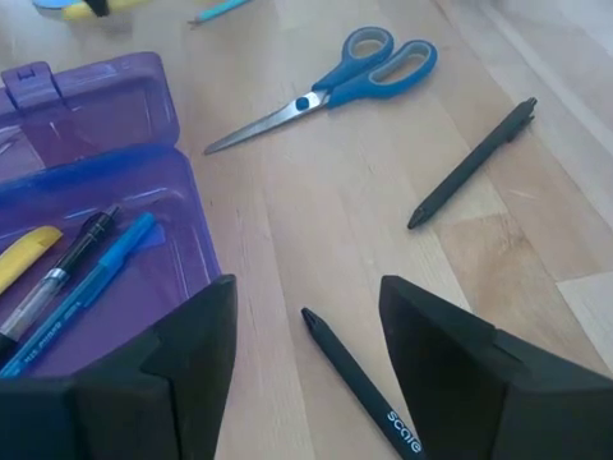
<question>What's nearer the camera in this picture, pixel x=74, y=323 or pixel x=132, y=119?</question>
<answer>pixel x=74, y=323</answer>
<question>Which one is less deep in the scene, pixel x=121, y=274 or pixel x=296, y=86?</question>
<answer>pixel x=121, y=274</answer>
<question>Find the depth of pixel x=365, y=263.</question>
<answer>236 mm</answer>
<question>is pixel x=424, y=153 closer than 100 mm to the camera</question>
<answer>no</answer>
